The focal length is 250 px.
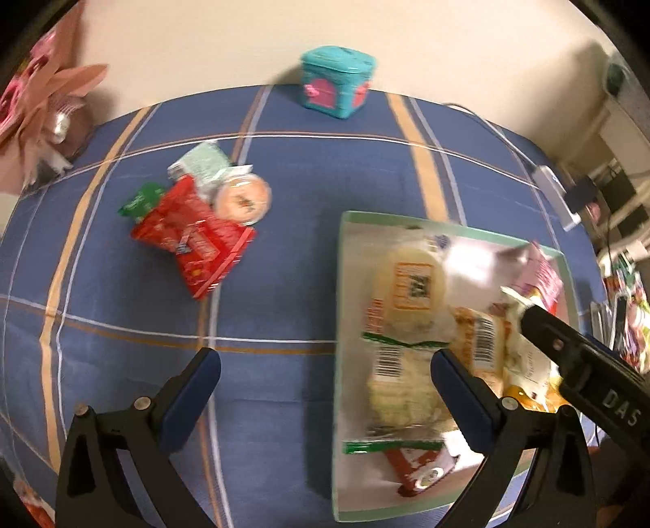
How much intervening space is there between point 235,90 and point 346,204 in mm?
293

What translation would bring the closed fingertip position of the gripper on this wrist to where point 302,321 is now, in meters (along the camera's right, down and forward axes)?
(-0.015, -0.003, 0.054)

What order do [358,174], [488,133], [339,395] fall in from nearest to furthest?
[339,395] → [358,174] → [488,133]

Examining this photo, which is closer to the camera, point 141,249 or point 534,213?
point 141,249

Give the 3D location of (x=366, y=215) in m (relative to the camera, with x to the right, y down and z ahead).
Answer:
(0.033, -0.049, 0.187)

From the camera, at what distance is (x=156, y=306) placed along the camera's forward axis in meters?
0.176

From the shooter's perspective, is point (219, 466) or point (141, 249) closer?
point (219, 466)

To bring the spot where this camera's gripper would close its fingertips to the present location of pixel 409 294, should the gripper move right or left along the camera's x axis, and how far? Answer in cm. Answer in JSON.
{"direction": "right", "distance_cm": 5.3}

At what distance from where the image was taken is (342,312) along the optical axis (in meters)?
0.160

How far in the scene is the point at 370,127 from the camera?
0.273 meters

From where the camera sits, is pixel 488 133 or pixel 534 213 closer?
pixel 534 213

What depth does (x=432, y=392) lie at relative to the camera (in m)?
0.129

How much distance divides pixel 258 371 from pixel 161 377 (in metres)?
0.083

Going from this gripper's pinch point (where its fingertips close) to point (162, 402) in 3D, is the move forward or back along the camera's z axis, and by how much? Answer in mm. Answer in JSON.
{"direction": "back", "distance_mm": 68}

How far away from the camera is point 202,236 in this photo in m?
0.164

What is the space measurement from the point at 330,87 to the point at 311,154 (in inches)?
3.94

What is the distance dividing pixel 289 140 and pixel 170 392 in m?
0.268

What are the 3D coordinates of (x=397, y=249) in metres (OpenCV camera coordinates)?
(0.047, -0.019, 0.152)

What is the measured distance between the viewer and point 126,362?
155 mm

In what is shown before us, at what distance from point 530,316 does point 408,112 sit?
1.114ft

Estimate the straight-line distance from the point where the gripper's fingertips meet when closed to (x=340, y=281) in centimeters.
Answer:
5.1

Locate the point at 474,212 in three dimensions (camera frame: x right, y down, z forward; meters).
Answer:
(0.170, -0.075, 0.239)

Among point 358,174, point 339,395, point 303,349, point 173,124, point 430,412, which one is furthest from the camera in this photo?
point 173,124

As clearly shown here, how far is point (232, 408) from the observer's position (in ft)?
0.512

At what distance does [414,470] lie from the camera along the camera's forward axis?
12.5 cm

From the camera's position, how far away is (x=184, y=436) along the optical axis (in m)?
0.064

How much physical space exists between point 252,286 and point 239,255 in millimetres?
29
